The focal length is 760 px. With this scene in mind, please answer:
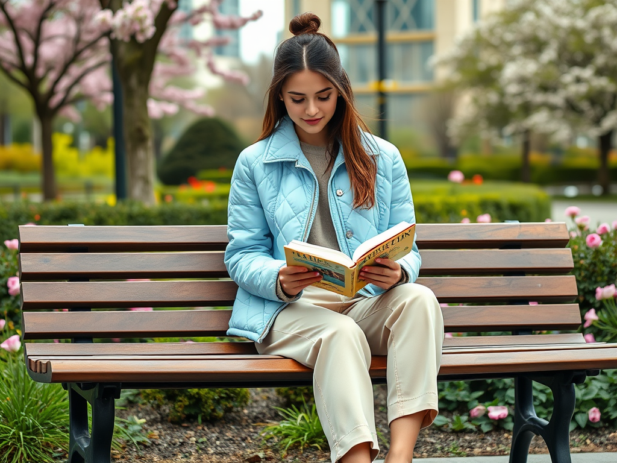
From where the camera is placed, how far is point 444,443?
3.31 m

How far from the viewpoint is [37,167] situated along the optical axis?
35906 mm

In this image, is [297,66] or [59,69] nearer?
[297,66]

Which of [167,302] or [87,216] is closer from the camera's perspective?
[167,302]

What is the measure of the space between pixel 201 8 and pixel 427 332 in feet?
26.2

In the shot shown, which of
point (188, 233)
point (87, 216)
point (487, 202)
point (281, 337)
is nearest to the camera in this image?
point (281, 337)

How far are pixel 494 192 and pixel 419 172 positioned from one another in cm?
2016

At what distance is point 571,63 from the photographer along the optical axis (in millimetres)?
23031

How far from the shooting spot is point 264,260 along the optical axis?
2627 millimetres

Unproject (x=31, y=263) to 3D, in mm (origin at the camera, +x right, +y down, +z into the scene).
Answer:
(-1044, 119, 2863)

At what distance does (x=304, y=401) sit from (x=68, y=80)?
632 inches

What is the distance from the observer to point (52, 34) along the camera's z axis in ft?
49.6

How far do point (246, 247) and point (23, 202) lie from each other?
14.4ft

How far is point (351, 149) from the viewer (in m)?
2.78

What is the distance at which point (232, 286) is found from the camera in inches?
116

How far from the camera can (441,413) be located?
3.58 metres

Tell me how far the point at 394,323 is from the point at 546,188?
29100 mm

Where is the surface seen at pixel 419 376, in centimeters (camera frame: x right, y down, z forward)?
(34, 44, 233)

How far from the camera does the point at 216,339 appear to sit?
386cm

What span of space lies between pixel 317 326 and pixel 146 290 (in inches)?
31.5

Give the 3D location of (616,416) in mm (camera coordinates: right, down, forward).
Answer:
(1338, 802, 3297)

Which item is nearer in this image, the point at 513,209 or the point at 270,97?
the point at 270,97

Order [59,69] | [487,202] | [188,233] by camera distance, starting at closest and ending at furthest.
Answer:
[188,233] → [487,202] → [59,69]
